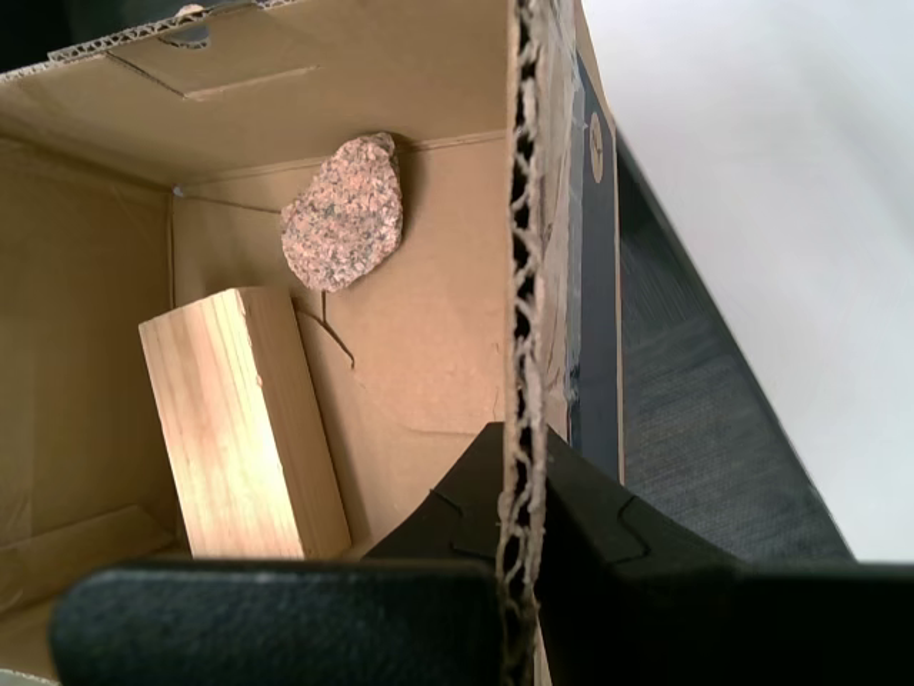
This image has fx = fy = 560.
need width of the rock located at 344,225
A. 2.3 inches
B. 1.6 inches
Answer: B. 1.6 inches
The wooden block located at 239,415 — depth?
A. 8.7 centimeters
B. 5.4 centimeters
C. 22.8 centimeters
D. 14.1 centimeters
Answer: C. 22.8 centimeters
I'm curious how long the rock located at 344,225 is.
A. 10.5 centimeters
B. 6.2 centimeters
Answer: B. 6.2 centimeters
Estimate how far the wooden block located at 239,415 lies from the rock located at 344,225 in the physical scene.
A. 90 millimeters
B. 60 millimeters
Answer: A. 90 millimeters
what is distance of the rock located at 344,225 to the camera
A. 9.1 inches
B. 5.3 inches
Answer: A. 9.1 inches
